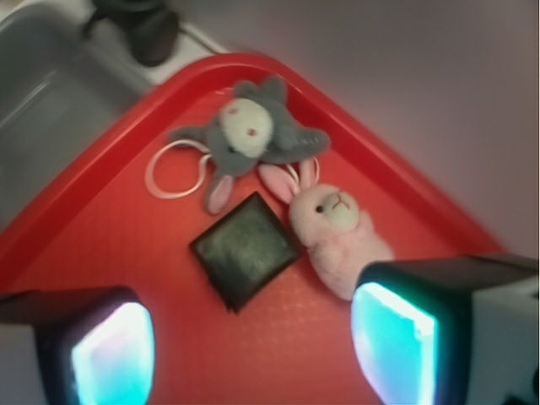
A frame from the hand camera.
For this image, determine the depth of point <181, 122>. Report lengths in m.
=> 0.168 m, roughly.
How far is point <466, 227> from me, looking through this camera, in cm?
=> I'd estimate 17.2 cm.
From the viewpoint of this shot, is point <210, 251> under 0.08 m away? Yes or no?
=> no
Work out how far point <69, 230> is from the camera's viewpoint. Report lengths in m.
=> It's about 0.145 m away.
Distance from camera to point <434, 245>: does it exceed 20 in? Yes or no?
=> no
